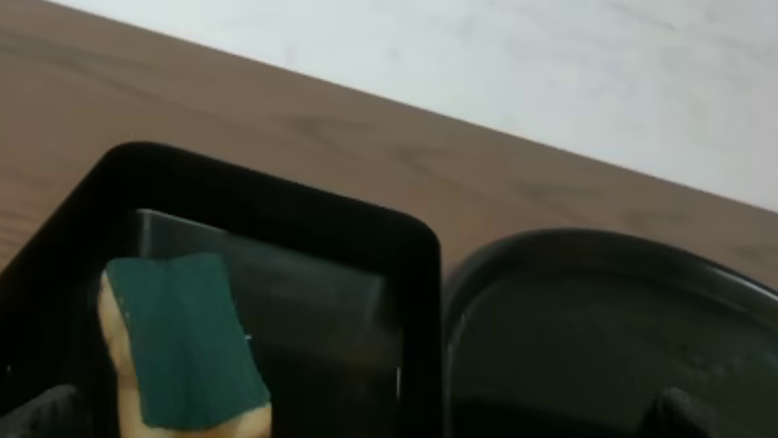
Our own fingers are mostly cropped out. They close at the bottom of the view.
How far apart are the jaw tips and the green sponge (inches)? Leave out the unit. 6.9
